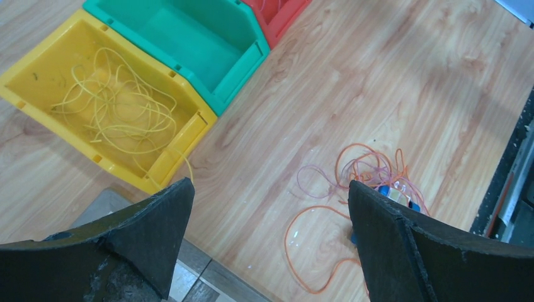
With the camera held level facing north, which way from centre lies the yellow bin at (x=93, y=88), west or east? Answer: west
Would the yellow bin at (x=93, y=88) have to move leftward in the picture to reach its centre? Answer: no
